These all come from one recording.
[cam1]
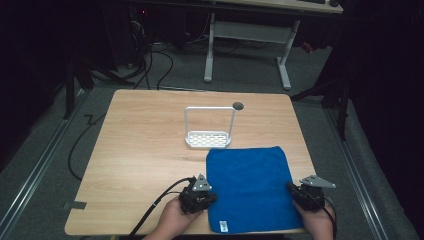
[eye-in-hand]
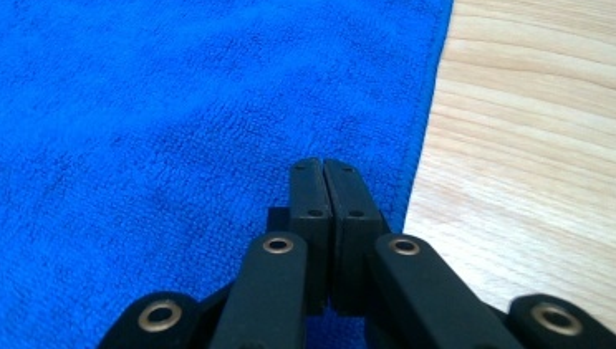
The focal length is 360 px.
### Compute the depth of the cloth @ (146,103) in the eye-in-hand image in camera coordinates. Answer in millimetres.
157

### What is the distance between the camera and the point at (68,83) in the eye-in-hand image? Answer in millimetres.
165

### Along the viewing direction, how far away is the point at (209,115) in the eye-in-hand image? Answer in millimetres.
148

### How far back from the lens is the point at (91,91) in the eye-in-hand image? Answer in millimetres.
162

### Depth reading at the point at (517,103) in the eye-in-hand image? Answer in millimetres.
157

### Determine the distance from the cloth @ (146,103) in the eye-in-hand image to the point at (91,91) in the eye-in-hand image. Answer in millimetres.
30

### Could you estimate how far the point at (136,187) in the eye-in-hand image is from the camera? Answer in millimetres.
134

